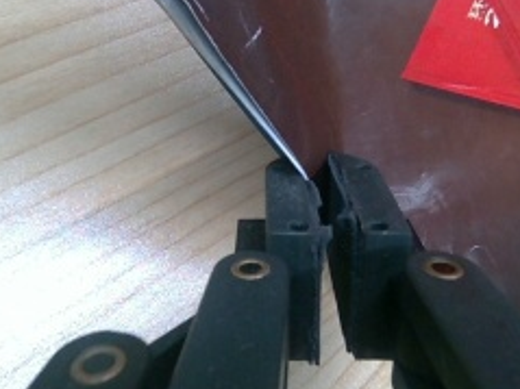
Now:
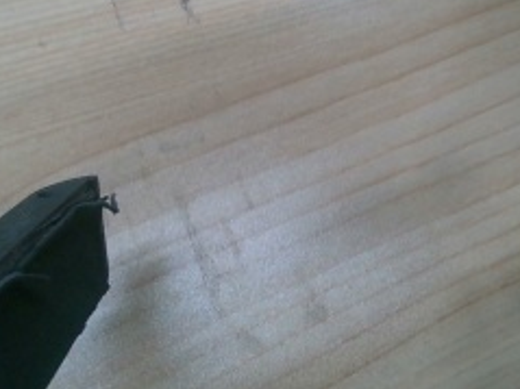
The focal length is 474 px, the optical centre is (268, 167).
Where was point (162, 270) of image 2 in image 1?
out of view
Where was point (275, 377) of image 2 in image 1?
out of view
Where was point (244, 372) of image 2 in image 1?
out of view
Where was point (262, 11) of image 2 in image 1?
out of view
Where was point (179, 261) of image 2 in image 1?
out of view
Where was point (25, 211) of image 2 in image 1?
on the gripper
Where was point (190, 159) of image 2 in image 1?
out of view
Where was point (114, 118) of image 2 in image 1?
out of view
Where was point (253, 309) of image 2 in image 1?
out of view
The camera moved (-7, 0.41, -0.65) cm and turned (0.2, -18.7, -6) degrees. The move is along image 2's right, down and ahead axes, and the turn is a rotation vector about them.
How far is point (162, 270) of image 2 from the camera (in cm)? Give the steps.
Match in image 1: out of view, so can't triangulate
Depth by eye: about 11.5 cm
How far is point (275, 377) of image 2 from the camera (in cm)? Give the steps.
Match in image 1: out of view, so can't triangulate
Depth by eye: about 10.6 cm
